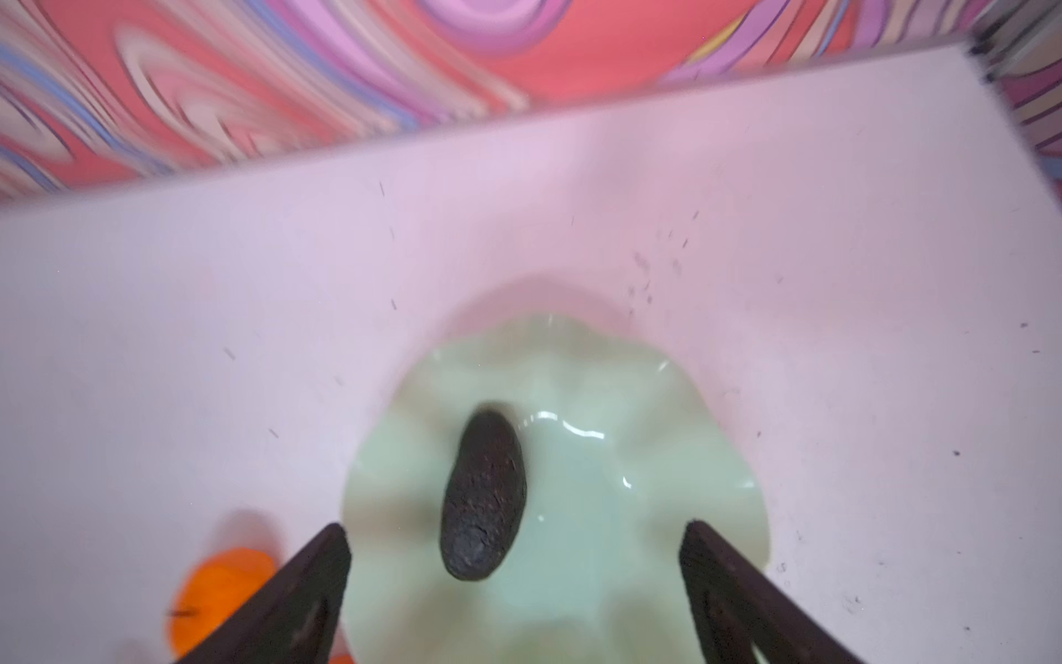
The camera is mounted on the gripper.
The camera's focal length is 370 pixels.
Query: Does the dark bumpy avocado measure narrower than 0.019 meters?
Result: No.
Query: Imagine someone sliding the orange located at <230, 575> over to the dark bumpy avocado. Right or left, in the image?
Result: right
